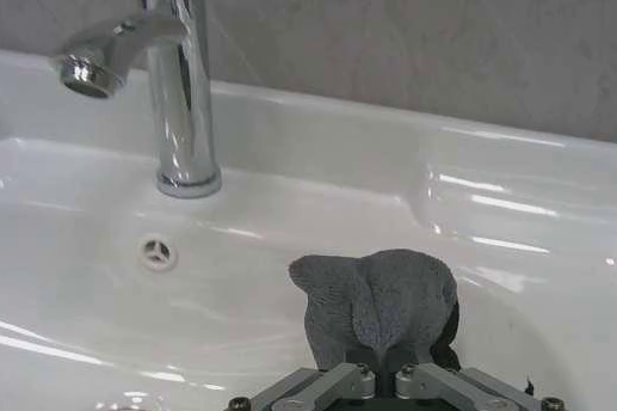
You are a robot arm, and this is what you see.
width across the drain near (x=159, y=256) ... 2.7cm
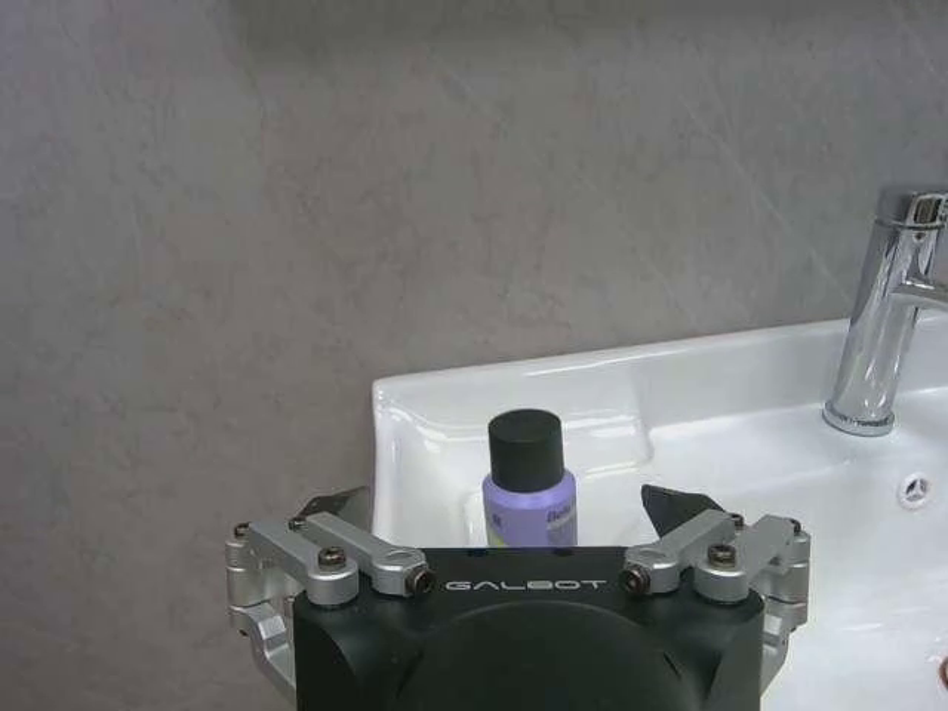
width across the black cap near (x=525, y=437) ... 3.2cm
